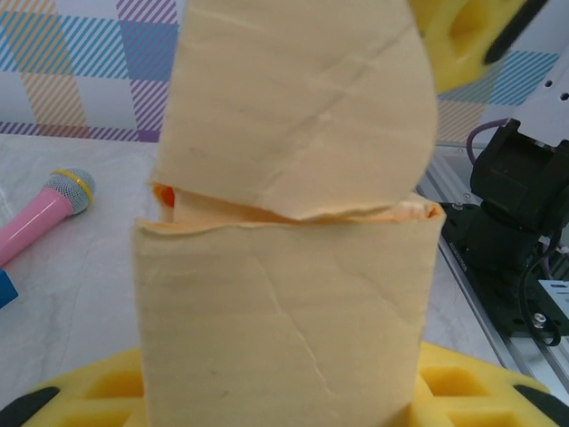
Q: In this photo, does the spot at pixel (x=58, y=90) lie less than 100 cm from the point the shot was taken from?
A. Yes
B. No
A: A
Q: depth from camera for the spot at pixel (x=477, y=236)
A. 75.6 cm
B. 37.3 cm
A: B
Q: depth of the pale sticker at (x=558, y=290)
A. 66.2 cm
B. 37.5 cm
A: B
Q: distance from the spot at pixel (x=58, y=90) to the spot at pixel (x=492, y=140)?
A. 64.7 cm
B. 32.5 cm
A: A
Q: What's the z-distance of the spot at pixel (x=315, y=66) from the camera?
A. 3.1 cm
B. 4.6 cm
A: B
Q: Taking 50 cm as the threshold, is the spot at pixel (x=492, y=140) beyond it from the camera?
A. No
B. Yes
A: A
